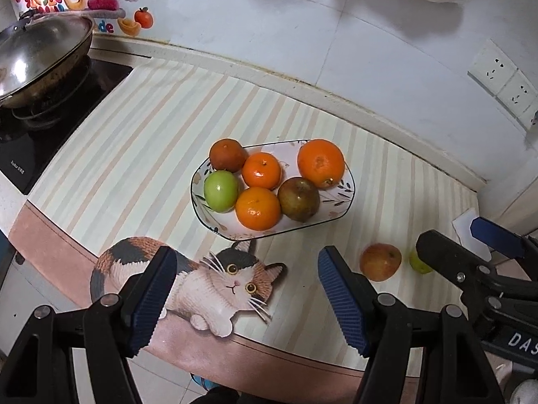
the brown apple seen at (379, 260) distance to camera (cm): 33.0
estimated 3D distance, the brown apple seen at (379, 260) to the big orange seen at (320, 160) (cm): 18.0
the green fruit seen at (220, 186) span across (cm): 5.0
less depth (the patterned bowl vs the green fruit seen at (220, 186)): green fruit
